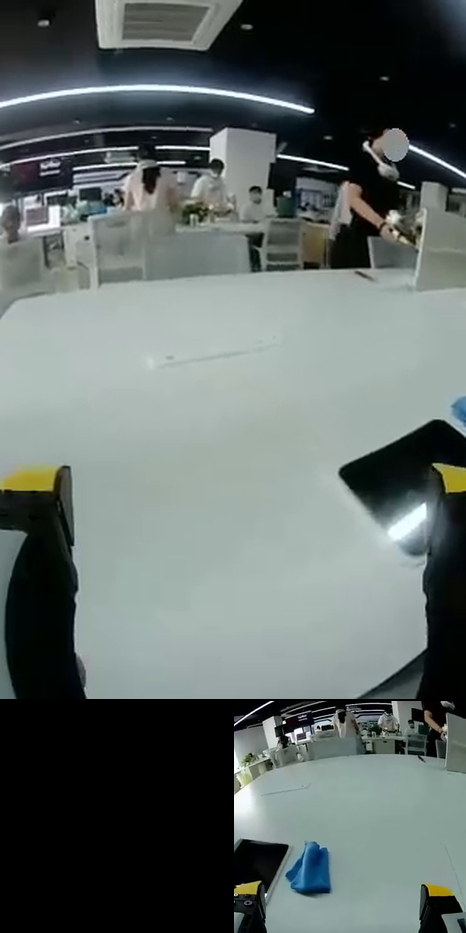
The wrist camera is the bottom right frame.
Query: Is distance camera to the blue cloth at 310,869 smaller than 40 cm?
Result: Yes
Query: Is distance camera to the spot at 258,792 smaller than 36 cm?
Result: No
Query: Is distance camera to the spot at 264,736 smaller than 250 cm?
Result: No
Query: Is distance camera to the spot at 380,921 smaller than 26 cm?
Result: Yes
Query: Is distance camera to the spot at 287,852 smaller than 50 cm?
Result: Yes
